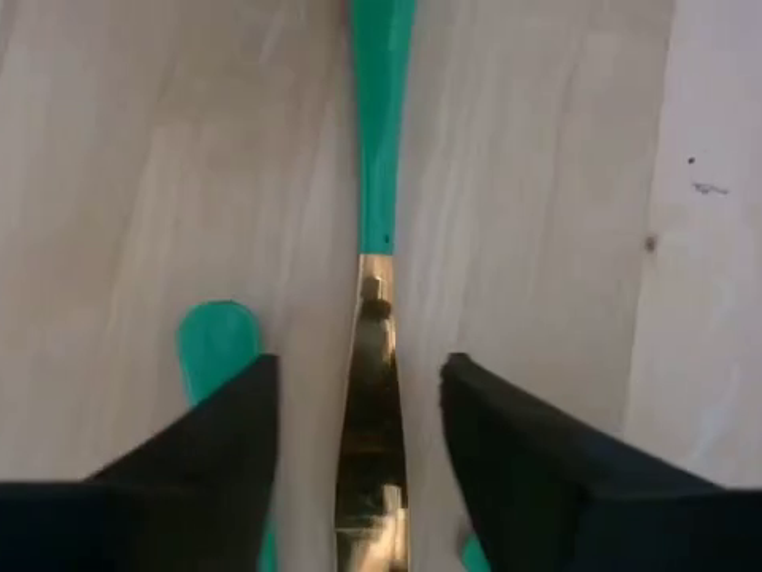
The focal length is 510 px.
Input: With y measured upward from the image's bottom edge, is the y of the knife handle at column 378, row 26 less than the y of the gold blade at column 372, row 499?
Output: no
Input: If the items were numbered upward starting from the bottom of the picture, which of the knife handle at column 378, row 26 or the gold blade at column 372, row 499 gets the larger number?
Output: the knife handle
